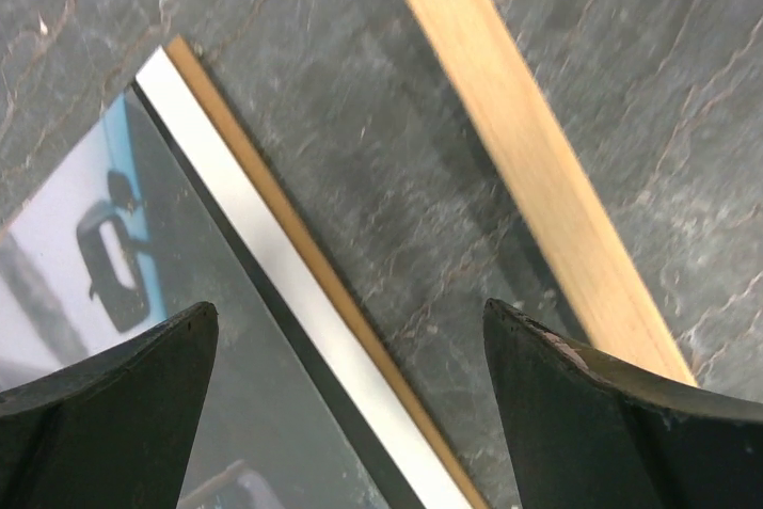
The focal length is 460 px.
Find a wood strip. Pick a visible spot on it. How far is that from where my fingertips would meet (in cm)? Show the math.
Where the fingertips would meet: at (348, 312), depth: about 14.9 cm
Wood strip: at (524, 140), depth: about 13.5 cm
Ahead = object depth - fingertip depth = 13.5 - 14.9 = -1.4 cm
Right of the fingertips: about 5.2 cm
Down from the fingertips: about -5.2 cm
Straight-line distance = sqrt(ahead^2 + right^2 + down^2) = sqrt((-1.4)^2 + 5.2^2 + (-5.2)^2) = 7.5 cm
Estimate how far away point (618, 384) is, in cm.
8.1
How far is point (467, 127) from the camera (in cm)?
14.6
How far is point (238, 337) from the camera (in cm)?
18.6
